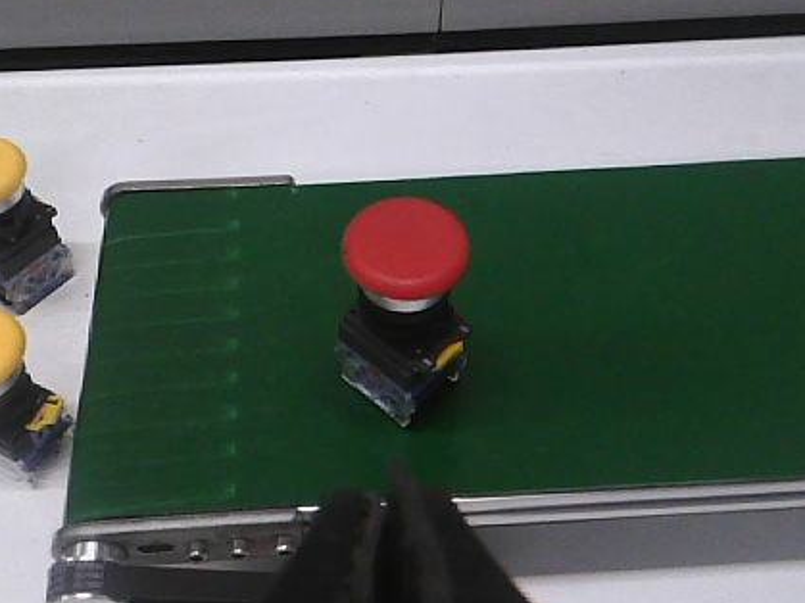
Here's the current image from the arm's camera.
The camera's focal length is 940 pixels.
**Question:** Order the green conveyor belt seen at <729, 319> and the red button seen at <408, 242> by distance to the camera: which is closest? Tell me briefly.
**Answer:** The nearer one is the red button.

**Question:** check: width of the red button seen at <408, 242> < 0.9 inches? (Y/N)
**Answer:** N

